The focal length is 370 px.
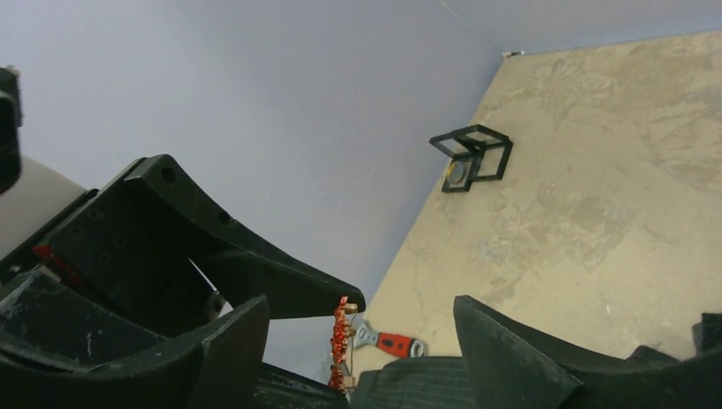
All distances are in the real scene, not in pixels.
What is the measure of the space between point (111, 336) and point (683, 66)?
574 millimetres

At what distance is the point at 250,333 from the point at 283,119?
59.0cm

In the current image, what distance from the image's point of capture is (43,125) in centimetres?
55.6

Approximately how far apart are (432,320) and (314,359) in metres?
0.37

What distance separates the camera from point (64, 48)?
21.25 inches

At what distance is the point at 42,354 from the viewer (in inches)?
4.27

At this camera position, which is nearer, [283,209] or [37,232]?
[37,232]

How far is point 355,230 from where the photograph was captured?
0.77 m

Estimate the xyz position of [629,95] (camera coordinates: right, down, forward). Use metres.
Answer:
(0.330, -0.143, 0.460)

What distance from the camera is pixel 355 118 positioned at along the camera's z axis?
698mm

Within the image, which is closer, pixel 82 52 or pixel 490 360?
pixel 490 360

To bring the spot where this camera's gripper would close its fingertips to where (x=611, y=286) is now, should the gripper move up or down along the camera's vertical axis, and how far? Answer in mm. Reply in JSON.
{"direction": "down", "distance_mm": 46}

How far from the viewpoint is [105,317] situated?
0.12 meters

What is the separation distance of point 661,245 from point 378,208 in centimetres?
48.6

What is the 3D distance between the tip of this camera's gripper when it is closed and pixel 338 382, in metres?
0.04

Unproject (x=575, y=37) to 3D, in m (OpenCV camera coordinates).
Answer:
(0.322, -0.267, 0.567)

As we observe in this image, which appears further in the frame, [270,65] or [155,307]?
[270,65]

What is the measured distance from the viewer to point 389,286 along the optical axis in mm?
757

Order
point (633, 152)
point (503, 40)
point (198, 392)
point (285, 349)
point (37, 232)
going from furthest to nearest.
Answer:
point (285, 349)
point (503, 40)
point (633, 152)
point (37, 232)
point (198, 392)

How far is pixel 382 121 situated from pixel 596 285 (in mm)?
460

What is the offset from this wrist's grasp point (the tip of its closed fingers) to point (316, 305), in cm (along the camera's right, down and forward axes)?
(-2.4, 1.3, 4.1)

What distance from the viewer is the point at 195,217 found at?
0.17 meters

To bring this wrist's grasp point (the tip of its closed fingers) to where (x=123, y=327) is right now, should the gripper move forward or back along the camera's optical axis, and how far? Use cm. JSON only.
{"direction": "back", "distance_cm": 2.1}

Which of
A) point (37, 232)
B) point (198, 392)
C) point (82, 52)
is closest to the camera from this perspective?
point (198, 392)

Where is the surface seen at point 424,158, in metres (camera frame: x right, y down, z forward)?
(0.117, -0.103, 0.763)

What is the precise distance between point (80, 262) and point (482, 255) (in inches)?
20.51

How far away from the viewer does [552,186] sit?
1.664 feet
